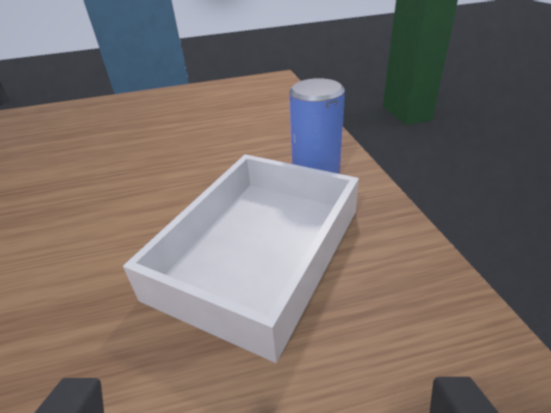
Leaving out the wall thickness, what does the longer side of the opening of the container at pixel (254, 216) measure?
Approximately 19.5 cm.

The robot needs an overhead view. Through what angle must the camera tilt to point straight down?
Approximately 52°.

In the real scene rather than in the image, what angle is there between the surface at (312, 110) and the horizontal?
Approximately 90°.

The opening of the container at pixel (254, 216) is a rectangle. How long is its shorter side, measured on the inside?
Approximately 13.3 cm.

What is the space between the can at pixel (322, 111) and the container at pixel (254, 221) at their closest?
Approximately 2.9 cm.

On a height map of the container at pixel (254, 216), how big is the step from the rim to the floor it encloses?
Approximately 4.1 cm.

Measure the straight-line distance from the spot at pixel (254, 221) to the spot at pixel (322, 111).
Approximately 14.9 cm.

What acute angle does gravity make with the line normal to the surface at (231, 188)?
Approximately 90°.

